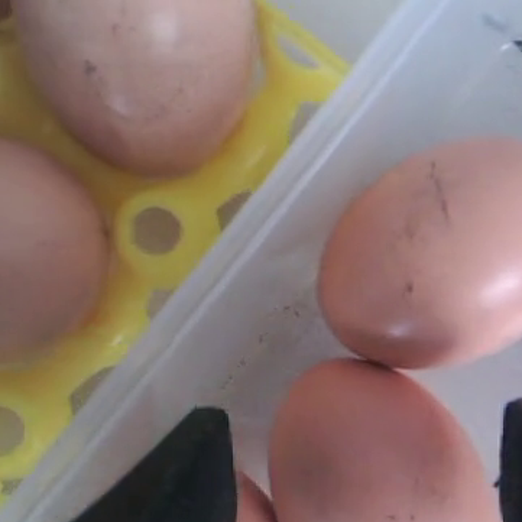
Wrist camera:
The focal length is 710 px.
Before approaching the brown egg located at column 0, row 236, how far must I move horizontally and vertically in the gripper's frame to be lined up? 0.061 m to the left, 0.035 m up
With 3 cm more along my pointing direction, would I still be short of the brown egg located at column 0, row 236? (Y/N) N
